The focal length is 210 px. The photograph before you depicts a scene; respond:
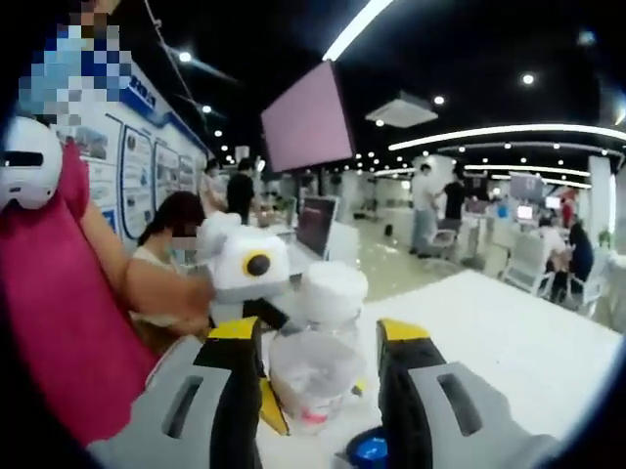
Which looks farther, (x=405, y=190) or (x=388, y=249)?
(x=405, y=190)

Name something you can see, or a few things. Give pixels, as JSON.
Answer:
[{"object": "white table", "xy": [509, 332]}, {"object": "bottle", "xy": [313, 366]}]

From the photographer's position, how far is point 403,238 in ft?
14.67

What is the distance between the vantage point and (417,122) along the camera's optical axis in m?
2.97

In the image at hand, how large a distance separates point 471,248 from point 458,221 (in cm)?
85.0

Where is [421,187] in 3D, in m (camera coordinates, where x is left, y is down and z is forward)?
(-1.871, -0.791, 3.358)

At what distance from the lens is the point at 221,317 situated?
16.0cm

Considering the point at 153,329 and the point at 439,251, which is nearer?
the point at 153,329

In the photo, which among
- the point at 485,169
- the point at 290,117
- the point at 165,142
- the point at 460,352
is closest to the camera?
the point at 460,352

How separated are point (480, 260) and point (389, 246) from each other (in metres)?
2.01

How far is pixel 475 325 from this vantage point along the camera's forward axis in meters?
0.49

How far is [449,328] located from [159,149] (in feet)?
10.54

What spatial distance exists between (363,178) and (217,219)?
17.247ft

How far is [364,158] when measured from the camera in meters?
5.13

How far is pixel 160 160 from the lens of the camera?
6.811 ft

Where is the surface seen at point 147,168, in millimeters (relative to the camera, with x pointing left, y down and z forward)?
(1945, -716, 1710)

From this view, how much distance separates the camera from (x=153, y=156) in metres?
1.83

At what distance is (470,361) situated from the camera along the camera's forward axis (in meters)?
0.36
